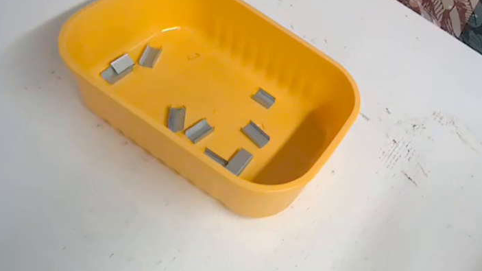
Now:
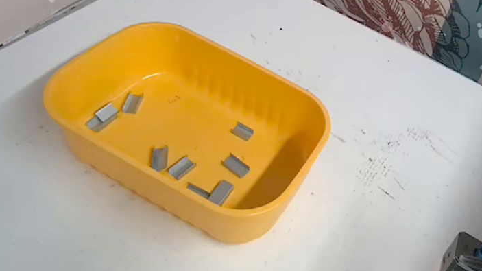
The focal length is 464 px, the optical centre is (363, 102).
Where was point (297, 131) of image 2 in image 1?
[322, 103]
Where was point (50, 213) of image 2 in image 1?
[58, 166]
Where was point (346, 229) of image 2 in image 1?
[367, 213]
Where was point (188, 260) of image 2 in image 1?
[201, 230]
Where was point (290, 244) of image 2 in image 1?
[308, 223]
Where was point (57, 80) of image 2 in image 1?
[72, 24]
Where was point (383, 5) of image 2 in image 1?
out of view
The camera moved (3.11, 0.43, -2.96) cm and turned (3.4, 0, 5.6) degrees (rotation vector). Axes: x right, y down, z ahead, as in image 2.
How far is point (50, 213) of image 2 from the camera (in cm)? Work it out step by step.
Same point in image 1: (58, 166)
Lens distortion: small, but non-square pixels can throw off triangulation
Depth ≈ 40.3 cm
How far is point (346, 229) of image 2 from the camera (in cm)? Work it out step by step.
Same point in image 1: (367, 213)
Lens distortion: small, but non-square pixels can throw off triangulation
Depth ≈ 46.3 cm
